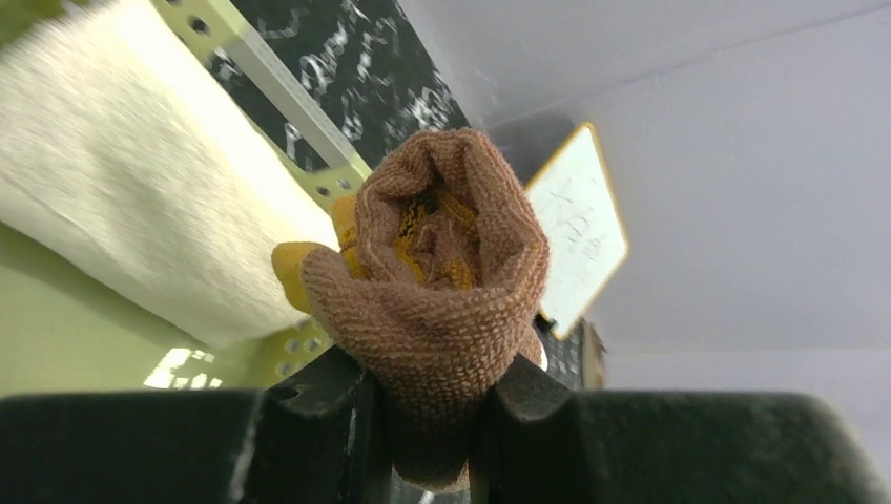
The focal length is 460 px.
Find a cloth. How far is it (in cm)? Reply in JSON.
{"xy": [149, 188], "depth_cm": 18.0}
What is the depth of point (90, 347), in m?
0.20
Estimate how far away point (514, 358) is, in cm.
9.6
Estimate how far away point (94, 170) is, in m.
0.17
